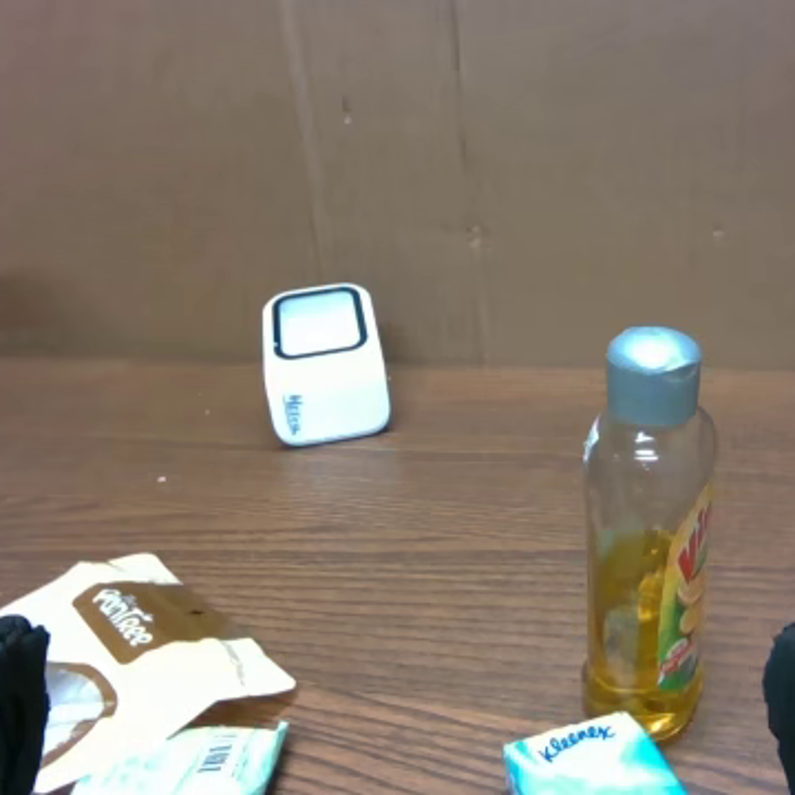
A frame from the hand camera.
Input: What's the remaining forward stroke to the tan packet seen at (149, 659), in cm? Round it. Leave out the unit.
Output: 17
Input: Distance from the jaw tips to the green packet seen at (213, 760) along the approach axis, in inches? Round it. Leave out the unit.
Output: 5
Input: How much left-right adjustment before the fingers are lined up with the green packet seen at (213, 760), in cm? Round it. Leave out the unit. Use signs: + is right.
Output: -8
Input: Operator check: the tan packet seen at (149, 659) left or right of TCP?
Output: left
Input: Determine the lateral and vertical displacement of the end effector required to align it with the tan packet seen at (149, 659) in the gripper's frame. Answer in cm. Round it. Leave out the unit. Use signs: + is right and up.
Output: -12, -17
